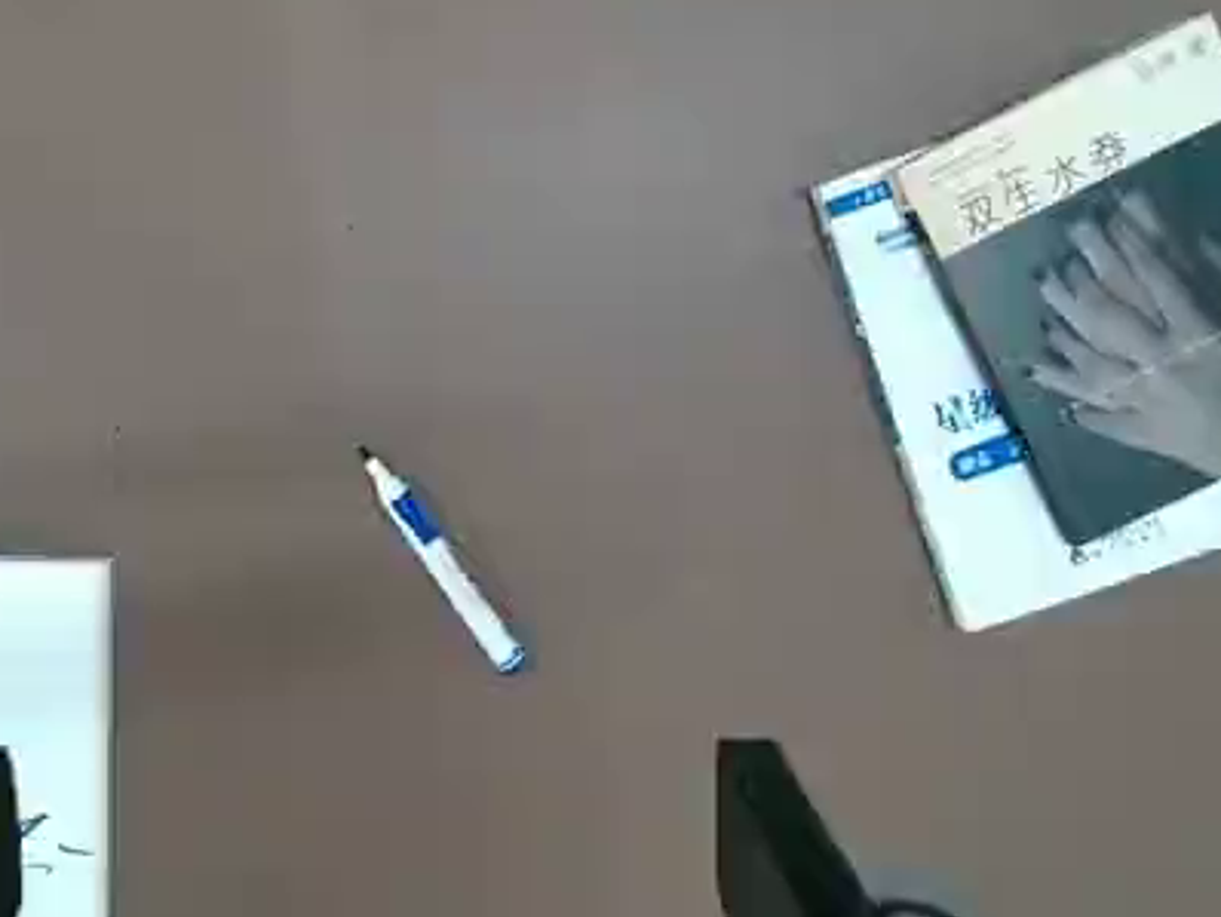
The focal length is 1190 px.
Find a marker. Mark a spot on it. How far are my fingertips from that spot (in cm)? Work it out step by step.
Where the fingertips would meet: at (377, 749), depth: about 15.6 cm
Marker: at (415, 525), depth: about 59.6 cm
Forward = object depth - fingertip depth = 59.6 - 15.6 = 44.0 cm
Right of the fingertips: about -0.5 cm
Down from the fingertips: about 4.2 cm
Total distance = sqrt(forward^2 + right^2 + down^2) = sqrt(44.0^2 + (-0.5)^2 + 4.2^2) = 44.2 cm
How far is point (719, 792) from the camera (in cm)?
13.8
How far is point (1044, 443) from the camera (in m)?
0.582
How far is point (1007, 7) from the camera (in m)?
0.595
